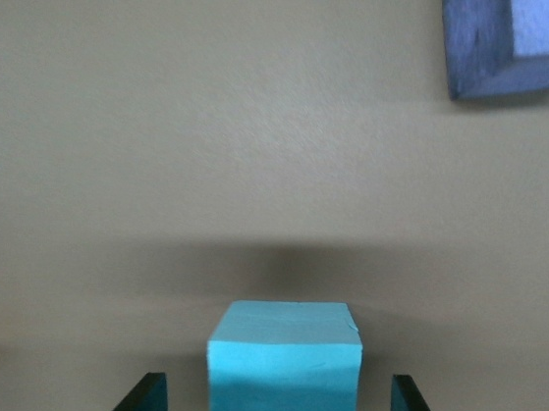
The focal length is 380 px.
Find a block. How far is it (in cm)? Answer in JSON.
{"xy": [283, 358], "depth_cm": 14.9}
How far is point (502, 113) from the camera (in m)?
0.198
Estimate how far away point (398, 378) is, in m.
0.143
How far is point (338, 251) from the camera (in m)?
0.205
